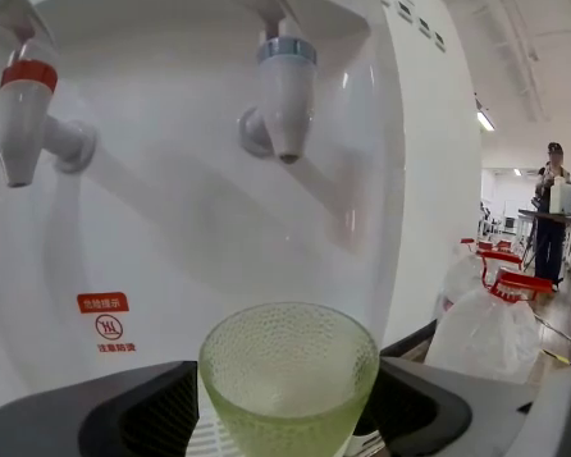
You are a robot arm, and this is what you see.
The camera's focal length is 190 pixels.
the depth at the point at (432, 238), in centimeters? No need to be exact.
That's 62 centimeters.
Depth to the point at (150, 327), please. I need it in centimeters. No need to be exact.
Maybe 10 centimeters.
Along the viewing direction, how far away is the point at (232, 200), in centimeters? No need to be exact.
Close to 11 centimeters.
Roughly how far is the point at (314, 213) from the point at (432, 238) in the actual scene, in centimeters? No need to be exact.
Looks like 72 centimeters.
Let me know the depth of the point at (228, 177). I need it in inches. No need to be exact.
Somewhere near 4 inches.
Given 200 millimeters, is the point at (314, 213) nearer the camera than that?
Yes.
